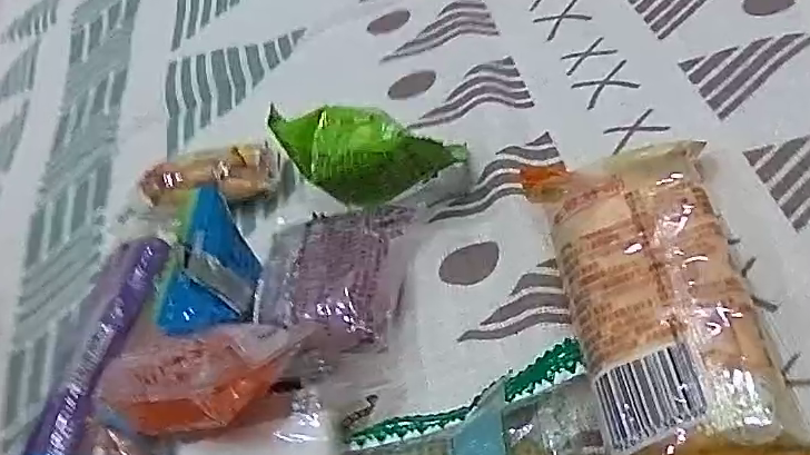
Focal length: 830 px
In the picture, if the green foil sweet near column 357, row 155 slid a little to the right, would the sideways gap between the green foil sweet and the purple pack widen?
yes
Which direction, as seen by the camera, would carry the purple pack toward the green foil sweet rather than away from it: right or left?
right
